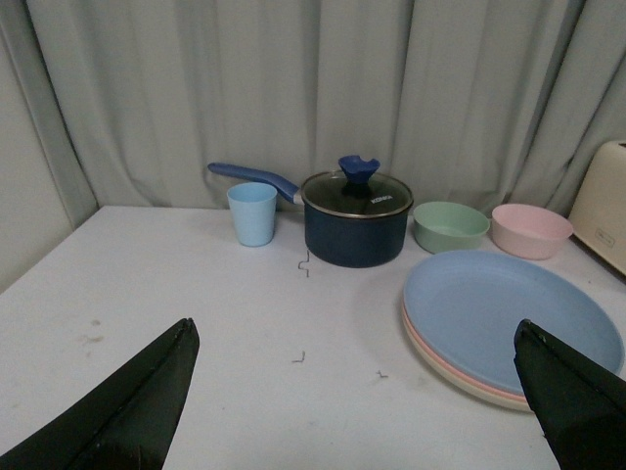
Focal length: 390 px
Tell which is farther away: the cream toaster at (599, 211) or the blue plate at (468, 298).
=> The cream toaster.
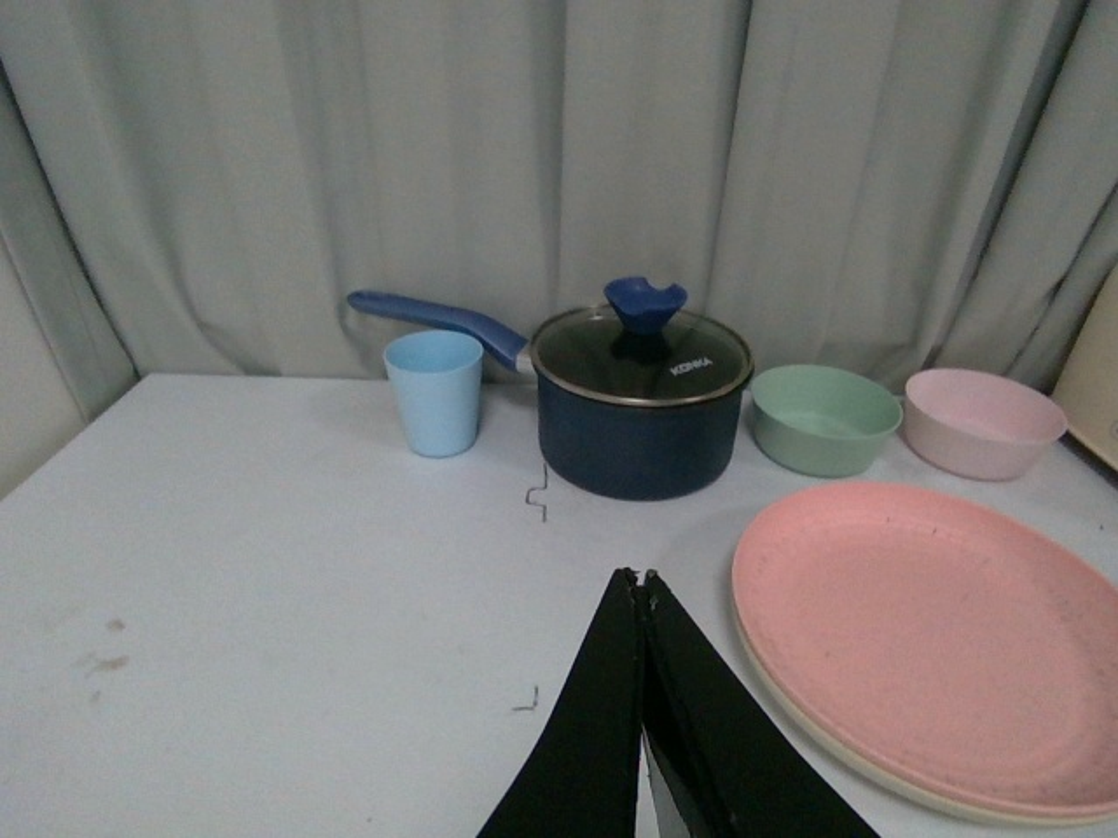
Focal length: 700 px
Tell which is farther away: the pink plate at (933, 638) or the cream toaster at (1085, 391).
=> The cream toaster.
